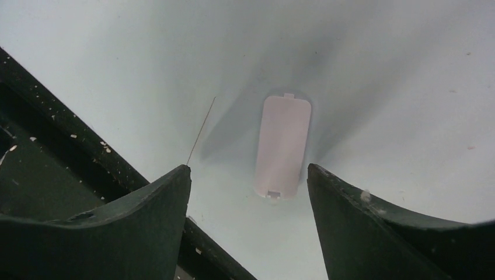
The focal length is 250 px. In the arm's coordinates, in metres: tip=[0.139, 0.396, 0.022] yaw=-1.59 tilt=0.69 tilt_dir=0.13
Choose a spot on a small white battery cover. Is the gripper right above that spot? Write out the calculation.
Small white battery cover: at (286, 116)
Going straight down, the gripper lands at: (250, 165)
Error right in the picture ≈ 0.021 m
Error up in the picture ≈ 0.030 m
Picture right, in the arm's axes = (cos(yaw), sin(yaw)) = (cos(-1.59), sin(-1.59)) = (-0.019, -1.000)
Picture up, in the arm's axes = (-sin(yaw), cos(yaw)) = (1.000, -0.019)
Move = error right × picture right + error up × picture up = 0.021 × (-0.019, -1.000) + 0.030 × (1.000, -0.019) = (0.030, -0.022) m
Target = tip + move = (0.139, 0.396) + (0.030, -0.022) = (0.169, 0.374) m
Distance to move = √(0.030² + (-0.022)²) = 0.037 m
Lined up (within 0.02 m)? 0.037 ≥ 0.02, so no
